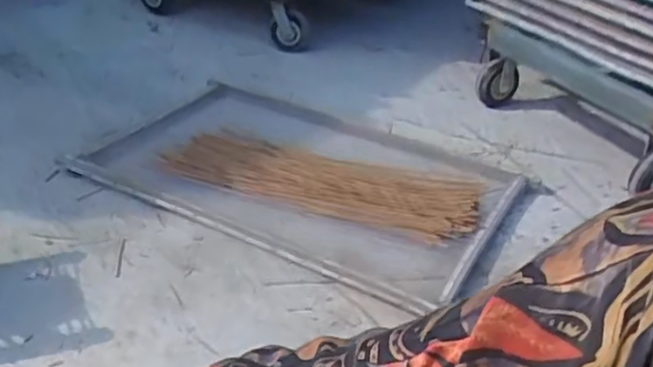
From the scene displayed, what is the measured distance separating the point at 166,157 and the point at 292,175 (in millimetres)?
276

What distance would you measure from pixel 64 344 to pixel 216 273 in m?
0.28

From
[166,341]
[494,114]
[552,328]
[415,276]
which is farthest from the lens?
[494,114]

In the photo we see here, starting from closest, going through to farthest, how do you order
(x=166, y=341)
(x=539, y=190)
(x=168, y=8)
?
(x=166, y=341) → (x=539, y=190) → (x=168, y=8)

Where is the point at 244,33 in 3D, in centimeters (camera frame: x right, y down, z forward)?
(-25.9, -47.0, 219.2)

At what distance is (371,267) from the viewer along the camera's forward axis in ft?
4.18

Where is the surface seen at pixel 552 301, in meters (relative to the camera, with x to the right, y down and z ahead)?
(0.079, 0.041, 0.244)

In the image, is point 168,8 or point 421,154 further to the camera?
point 168,8

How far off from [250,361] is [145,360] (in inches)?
30.90

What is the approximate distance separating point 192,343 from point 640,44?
1141mm

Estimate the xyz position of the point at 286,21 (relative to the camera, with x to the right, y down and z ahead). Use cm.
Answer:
(-13.3, -54.2, 233.7)

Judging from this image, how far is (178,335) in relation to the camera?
1.13 meters

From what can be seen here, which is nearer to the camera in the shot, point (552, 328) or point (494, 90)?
point (552, 328)

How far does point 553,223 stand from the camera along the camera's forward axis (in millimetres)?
1494

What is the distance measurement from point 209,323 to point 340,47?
1.35 meters

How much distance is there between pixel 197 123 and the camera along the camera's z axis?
1.65 m

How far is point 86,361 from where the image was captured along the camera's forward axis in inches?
42.13

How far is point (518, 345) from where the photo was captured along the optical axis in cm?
24.8

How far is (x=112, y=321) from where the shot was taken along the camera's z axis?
114.6 centimetres

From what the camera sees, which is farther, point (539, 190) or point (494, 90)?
point (494, 90)

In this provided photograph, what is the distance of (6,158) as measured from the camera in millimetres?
1515

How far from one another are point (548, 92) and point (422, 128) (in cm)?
58.2

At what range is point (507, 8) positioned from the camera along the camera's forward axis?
6.265ft
